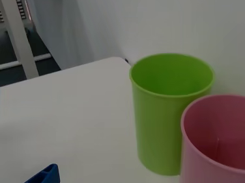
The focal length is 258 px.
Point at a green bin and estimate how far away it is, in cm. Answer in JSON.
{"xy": [170, 110], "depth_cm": 44.9}
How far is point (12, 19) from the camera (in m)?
1.425
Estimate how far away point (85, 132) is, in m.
0.677
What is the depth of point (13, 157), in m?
0.603
